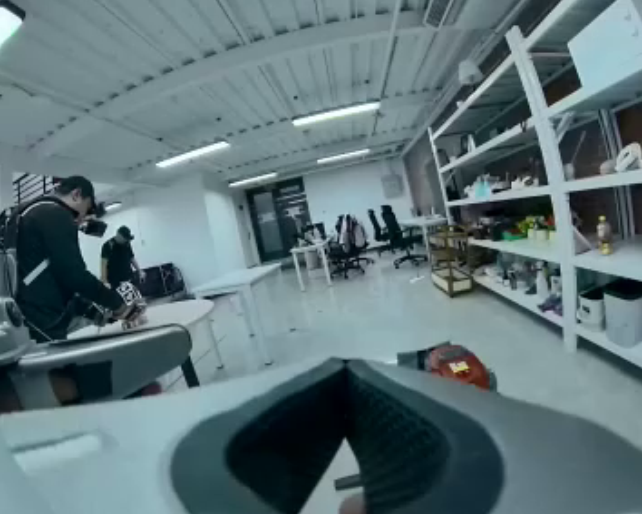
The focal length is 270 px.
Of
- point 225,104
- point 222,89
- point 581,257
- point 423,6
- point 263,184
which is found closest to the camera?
point 581,257

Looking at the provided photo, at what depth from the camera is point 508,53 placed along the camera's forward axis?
1.82m

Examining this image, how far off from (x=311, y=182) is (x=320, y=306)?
2.71 meters

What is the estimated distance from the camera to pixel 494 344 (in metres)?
1.67

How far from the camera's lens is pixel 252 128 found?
13.539 ft

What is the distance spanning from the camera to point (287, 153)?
16.787 feet

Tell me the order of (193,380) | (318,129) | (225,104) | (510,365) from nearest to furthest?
(510,365)
(193,380)
(225,104)
(318,129)

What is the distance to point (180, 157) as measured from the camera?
350.3cm

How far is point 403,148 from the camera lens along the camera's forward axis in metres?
5.05

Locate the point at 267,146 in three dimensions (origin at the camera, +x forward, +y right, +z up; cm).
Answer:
(484.7, -103.4, 205.7)

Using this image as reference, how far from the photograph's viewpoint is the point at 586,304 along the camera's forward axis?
3.548ft

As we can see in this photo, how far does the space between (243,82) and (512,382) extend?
3.66m

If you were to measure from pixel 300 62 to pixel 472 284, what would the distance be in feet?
10.24

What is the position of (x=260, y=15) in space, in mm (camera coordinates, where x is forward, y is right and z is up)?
(1754, -556, 1973)

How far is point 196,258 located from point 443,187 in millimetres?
4492

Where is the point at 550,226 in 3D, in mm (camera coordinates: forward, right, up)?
(1564, 1639, 186)

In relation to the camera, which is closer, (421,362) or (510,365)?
(421,362)

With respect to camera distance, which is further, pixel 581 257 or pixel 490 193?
pixel 490 193

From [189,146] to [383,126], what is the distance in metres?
3.52

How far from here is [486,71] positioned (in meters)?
2.29

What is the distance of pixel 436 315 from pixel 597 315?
1495 mm

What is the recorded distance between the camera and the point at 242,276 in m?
2.51

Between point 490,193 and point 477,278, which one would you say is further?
point 477,278
